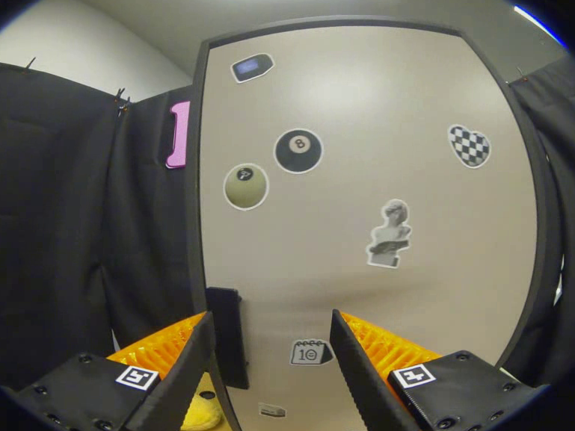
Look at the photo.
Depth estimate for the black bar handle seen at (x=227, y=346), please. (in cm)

The z-distance from the camera to the black bar handle seen at (x=227, y=346) is 19.9 cm.

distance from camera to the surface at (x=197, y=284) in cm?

Along the camera's viewing axis, the surface at (x=197, y=284) is 23.8 cm out.

